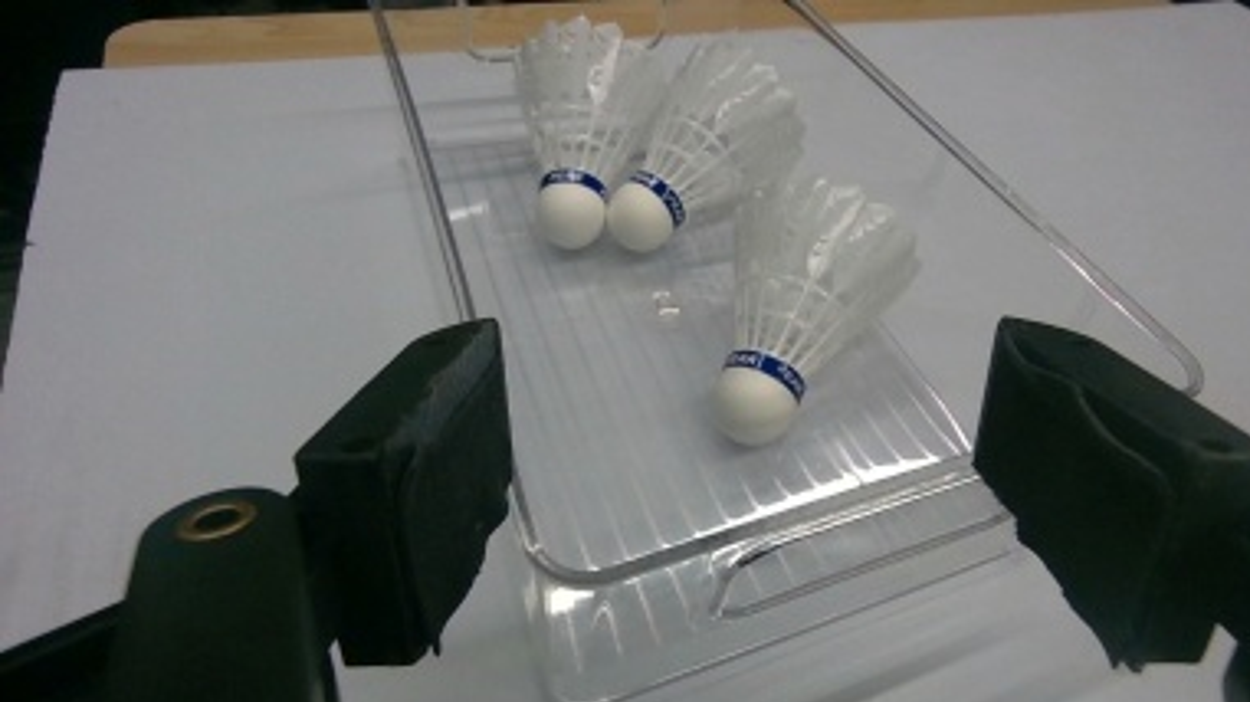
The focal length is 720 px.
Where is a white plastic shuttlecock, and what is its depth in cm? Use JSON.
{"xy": [592, 80], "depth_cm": 26.4}
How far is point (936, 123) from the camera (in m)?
0.38
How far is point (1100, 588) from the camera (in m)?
0.08
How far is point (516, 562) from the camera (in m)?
0.19
